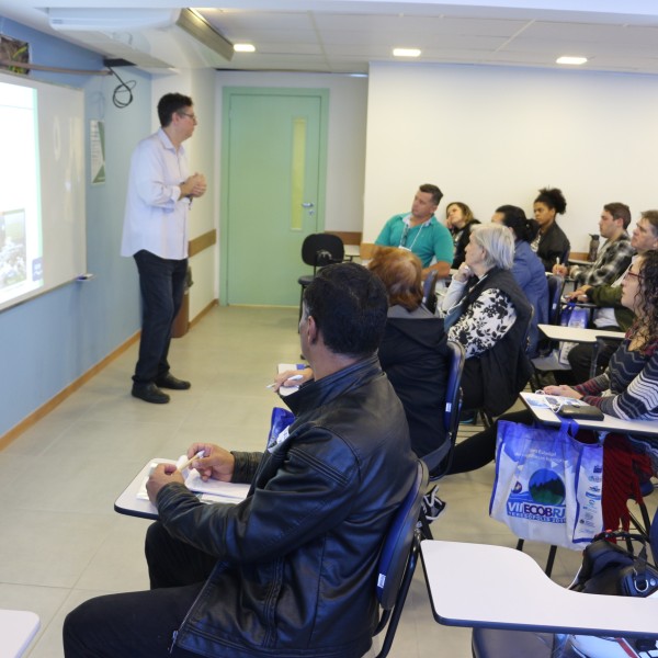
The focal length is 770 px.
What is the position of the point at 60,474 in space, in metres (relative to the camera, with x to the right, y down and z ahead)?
(-1.27, 0.69, 3.63)

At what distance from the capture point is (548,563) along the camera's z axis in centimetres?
285

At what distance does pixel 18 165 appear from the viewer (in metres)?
3.88

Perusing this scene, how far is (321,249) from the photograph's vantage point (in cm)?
680

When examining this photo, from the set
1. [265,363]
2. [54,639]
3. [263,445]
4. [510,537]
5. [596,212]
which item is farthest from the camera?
[596,212]

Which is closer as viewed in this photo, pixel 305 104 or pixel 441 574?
pixel 441 574

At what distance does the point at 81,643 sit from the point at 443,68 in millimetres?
5907

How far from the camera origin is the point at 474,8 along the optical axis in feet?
11.2

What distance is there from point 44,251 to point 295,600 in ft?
10.6

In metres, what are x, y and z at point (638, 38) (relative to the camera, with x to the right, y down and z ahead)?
(1.98, -1.86, 4.91)

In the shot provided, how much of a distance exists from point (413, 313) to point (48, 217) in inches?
94.3

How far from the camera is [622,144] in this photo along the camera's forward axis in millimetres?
6688

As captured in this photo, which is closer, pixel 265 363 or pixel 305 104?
pixel 265 363

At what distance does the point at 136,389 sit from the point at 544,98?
4282 millimetres

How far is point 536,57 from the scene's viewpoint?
19.6 feet

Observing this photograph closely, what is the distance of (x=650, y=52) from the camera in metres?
5.41

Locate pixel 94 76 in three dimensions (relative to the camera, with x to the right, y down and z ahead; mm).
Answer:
(-1483, -1601, 4859)

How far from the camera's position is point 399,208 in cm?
676

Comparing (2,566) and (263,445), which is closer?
(2,566)

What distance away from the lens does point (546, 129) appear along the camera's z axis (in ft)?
21.9

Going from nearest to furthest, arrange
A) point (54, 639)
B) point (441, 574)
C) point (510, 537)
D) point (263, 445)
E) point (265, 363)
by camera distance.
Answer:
point (441, 574) → point (54, 639) → point (510, 537) → point (263, 445) → point (265, 363)

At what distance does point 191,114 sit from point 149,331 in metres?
1.34

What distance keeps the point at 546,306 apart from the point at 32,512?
3066mm
